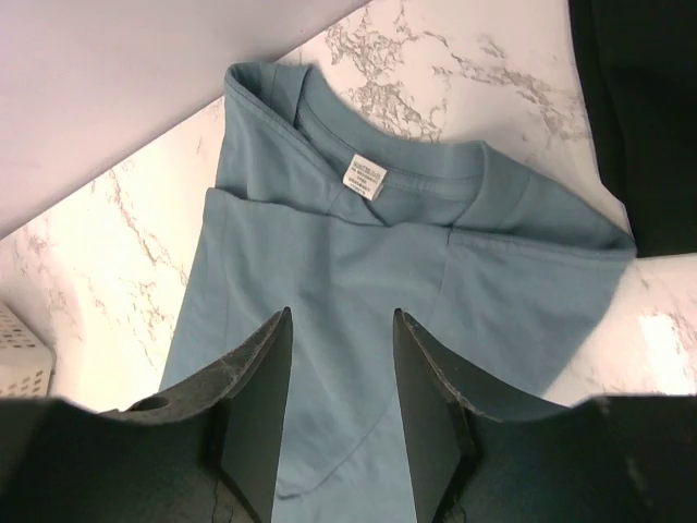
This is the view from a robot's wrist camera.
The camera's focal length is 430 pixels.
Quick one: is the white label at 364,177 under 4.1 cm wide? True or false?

true

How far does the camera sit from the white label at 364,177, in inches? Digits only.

11

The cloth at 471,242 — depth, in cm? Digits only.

24

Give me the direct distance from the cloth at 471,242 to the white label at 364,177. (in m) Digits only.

0.08

